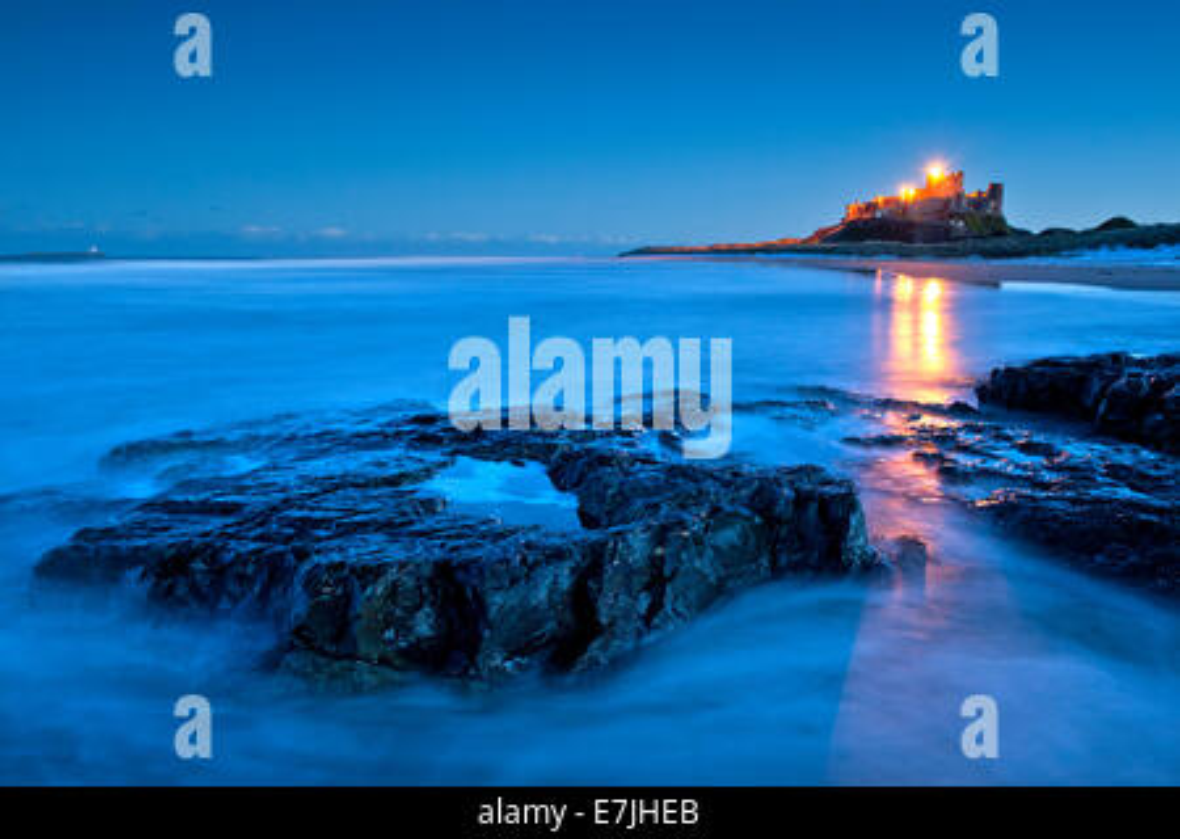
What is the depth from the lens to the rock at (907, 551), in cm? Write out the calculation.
Opposite edges: (878, 549), (928, 549)
Actual size across the line of sight ≈ 26.0 cm
Size in the image = 928 - 878 = 50 px
Focal length ≈ 700 px
Distance = focal length · actual size / size in the image = 700 · 26.0 / 50 = 364.0 cm
